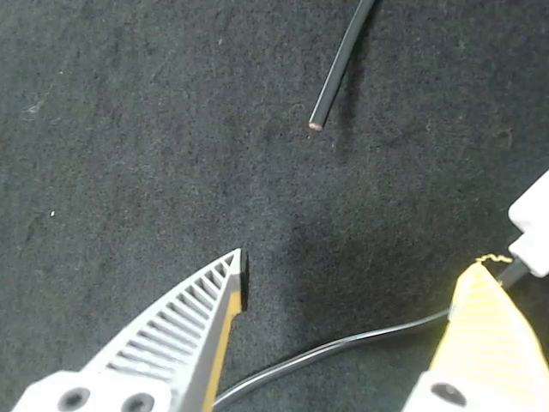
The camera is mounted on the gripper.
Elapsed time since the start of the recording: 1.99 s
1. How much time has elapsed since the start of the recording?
The elapsed time since the start of the recording is 1.99 seconds.
2. Please report the distance between the lens and the point at [516, 160].
Around 12.7 centimeters
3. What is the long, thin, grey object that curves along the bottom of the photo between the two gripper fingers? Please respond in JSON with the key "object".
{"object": "cable"}
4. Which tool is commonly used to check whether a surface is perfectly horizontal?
A spirit level
5. Range to the spot @ [536, 227]?
Around 11.3 centimeters
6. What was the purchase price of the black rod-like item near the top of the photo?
Cannot be determined from the photo
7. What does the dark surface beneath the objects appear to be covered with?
Dark felt-like fabric
8. what depth is the point at [425, 388] at
Around 7.2 centimeters
